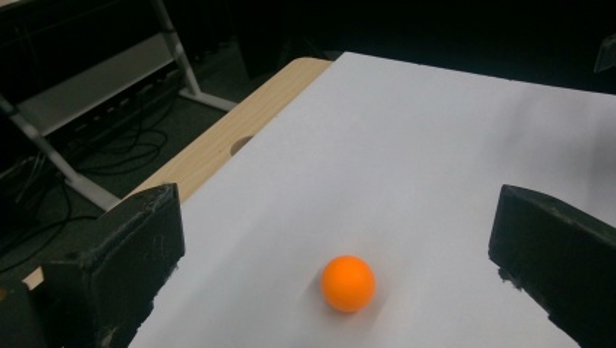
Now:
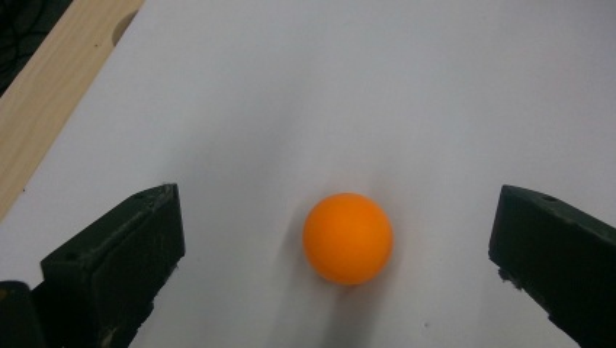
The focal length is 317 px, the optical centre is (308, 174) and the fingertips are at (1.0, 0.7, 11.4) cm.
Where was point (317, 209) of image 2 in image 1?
[332, 260]
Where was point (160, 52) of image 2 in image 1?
[259, 163]
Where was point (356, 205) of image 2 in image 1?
[356, 262]
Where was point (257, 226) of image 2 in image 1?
[294, 273]
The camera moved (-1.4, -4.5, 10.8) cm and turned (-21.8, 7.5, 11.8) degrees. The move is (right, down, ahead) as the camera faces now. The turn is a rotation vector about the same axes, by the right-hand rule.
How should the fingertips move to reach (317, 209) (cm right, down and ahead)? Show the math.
In image 1: (332, 260)
Lens distortion: small
With the camera's turn undone = (332, 260) rotated by (21.8, -7.5, -11.8) degrees = (294, 136)
Parallax in y = 136 - 209 = -73 px
Pixels from centre = 136 - 174 = -38 px
Depth = (focal length * move down - pixels from centre * move ahead) / parallax = (317 * (-4.5) - (-38) * 10.8) / (-73) = (-1426.5 - (-410.4)) / (-73) = -1016.1 / (-73) = 13.9 cm
Right of the camera = (x - centre x) * depth / focal length = (317 - 308) * 13.9 / 317 = 0.4 cm
Down from the camera = (y - centre y) * depth / focal length = (209 - 174) * 13.9 / 317 = 1.5 cm
From the fingertips = (right, down, depth) - fingertips = (0.4, 1.5, 13.9) - (1.0, 0.7, 11.4) = (-0.6, 0.8, 2.5) cm
Would the fingertips close on that exact spot? no
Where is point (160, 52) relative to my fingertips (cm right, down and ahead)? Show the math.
In image 1: (259, 163)
Lens distortion: small
With the camera's turn undone = (259, 163) rotated by (21.8, -7.5, -11.8) degrees = (194, 49)
Parallax in x = 194 - 160 = 34 px
Pixels from centre = 194 - 308 = -114 px
Depth = (focal length * move right - pixels from centre * move ahead) / parallax = (317 * (-1.4) - (-114) * 10.8) / 34 = (-443.8 - (-1231.2)) / 34 = 787.4 / 34 = 23.2 cm
Right of the camera ~ -10.9 cm
Down from the camera ~ -9.0 cm
From the fingertips = (right, down, depth) - fingertips = (-10.9, -9.0, 23.2) - (1.0, 0.7, 11.4) = (-11.9, -9.7, 11.8) cm
Would the fingertips close on that exact spot? no
